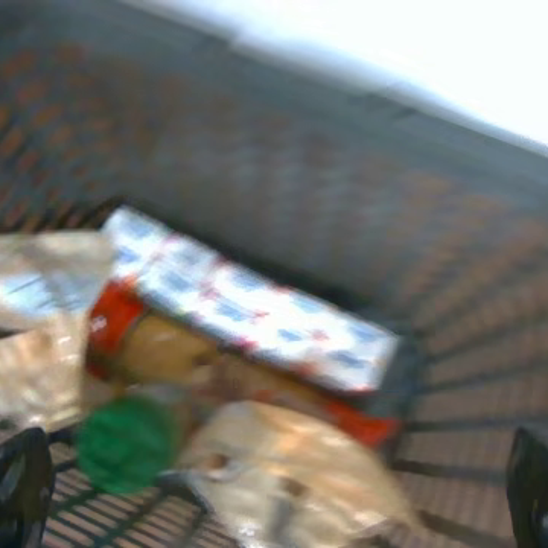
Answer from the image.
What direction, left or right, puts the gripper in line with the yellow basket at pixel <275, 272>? No yellow basket in view
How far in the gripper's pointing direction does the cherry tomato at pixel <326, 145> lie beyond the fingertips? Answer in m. Not found
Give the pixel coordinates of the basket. <489, 274>
